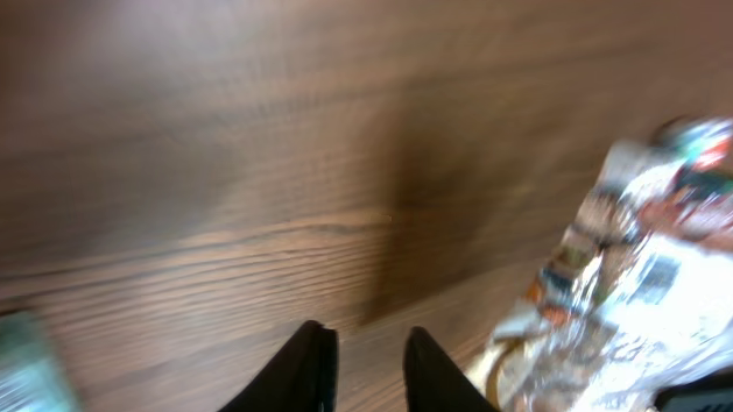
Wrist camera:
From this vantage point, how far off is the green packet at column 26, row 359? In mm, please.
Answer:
Somewhere near 157 mm.
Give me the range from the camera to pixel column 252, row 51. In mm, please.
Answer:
Looks like 178 mm.
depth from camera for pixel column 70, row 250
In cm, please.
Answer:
Maybe 16.8 cm.
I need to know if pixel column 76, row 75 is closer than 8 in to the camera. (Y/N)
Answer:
Y
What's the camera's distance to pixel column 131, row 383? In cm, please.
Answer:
20.6 cm from the camera.
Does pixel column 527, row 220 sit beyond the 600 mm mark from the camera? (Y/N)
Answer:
N
